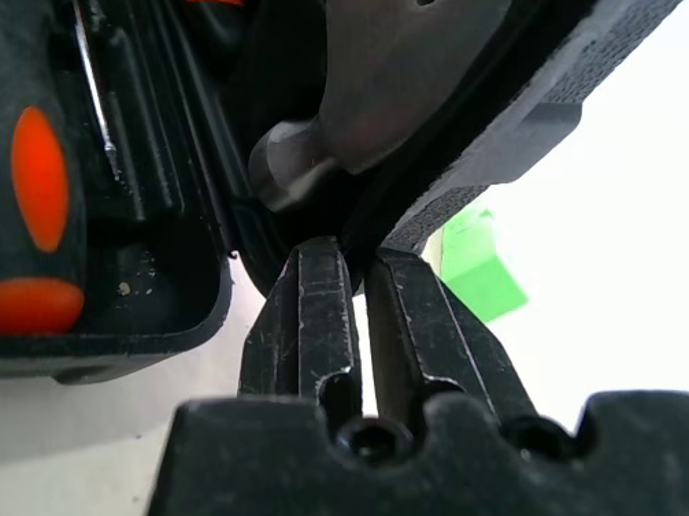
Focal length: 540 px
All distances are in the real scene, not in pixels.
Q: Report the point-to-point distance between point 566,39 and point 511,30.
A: 0.3 in
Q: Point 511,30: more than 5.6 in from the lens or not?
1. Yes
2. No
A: 2
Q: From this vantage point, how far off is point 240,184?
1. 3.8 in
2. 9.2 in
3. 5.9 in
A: 3
